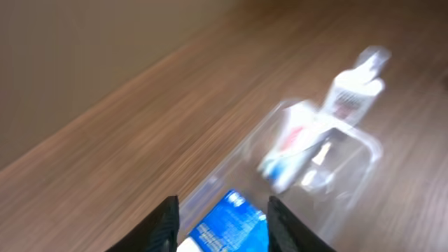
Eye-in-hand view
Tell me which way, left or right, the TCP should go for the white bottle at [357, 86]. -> right
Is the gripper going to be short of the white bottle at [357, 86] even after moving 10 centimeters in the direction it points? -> yep
